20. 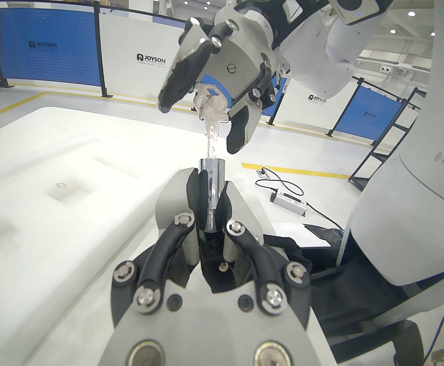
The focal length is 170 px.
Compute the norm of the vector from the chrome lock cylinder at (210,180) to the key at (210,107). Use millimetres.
56mm

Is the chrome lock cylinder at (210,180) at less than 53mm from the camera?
no

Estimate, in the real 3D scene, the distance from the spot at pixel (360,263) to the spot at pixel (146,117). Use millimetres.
2489mm

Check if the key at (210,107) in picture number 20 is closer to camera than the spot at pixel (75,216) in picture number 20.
yes

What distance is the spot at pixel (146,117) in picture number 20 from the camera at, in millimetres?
2215mm

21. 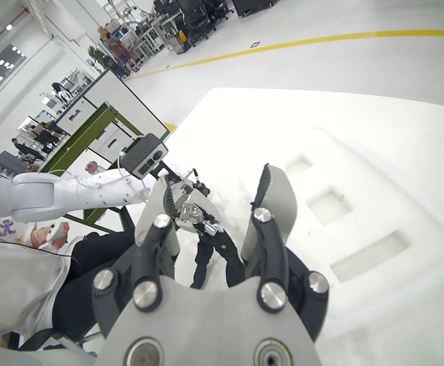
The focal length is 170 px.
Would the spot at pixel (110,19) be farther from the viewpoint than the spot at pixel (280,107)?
yes

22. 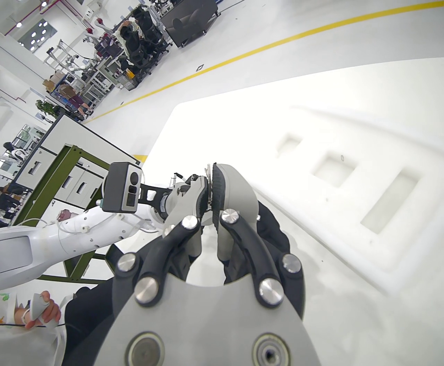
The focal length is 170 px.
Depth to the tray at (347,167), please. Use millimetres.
247mm

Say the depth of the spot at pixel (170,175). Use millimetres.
529mm

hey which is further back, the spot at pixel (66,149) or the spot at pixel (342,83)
the spot at pixel (66,149)

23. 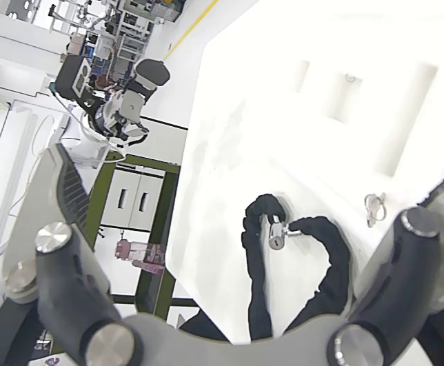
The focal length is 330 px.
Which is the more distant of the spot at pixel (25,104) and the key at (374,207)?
the spot at pixel (25,104)

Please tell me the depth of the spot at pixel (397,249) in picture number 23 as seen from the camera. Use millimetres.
73mm

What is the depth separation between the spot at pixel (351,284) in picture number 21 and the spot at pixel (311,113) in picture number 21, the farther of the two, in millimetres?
186mm

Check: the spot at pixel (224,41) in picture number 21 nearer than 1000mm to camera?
no

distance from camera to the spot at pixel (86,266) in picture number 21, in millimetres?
602mm

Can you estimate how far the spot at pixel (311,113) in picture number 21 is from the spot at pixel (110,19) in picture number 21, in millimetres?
7004mm

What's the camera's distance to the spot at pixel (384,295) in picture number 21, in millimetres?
181mm

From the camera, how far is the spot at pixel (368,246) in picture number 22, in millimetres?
188mm

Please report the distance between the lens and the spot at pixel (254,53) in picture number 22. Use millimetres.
1792mm

